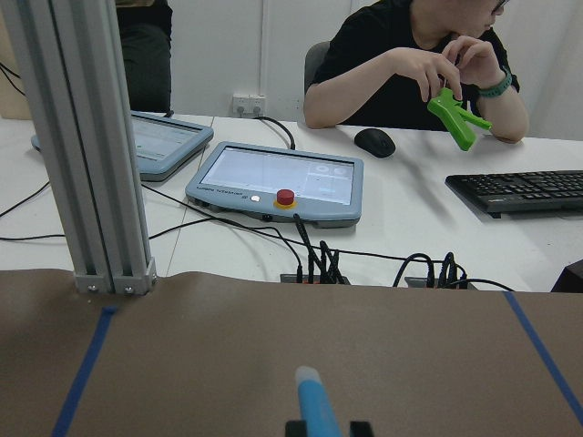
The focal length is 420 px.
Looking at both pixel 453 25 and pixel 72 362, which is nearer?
pixel 72 362

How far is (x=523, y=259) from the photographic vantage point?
2.214 ft

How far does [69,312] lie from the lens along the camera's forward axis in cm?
37.9

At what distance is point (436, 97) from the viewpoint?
792mm

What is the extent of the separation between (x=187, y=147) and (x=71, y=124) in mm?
531

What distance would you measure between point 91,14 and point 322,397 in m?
0.269

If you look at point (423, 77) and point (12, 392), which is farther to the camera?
point (423, 77)

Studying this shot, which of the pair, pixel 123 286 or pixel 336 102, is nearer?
pixel 123 286

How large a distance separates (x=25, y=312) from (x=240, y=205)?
0.356 metres

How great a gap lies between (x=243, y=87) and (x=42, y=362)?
209.4 cm

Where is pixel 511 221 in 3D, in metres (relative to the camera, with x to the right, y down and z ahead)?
(0.400, 0.008, 0.763)

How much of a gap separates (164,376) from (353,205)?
444 millimetres

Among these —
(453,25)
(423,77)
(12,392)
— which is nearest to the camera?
(12,392)

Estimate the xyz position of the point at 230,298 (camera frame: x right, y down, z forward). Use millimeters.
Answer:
(-60, 79, 411)

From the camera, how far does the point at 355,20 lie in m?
1.018

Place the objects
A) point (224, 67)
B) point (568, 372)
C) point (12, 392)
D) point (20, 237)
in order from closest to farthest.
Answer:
1. point (12, 392)
2. point (568, 372)
3. point (20, 237)
4. point (224, 67)

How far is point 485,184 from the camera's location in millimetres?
823

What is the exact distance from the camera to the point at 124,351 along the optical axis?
351 mm

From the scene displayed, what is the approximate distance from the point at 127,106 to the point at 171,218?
1.283ft

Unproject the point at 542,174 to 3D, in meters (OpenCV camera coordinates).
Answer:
(0.527, -0.090, 0.881)

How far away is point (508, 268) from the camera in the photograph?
0.654m

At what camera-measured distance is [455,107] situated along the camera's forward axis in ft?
2.543

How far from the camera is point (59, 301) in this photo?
1.271 ft
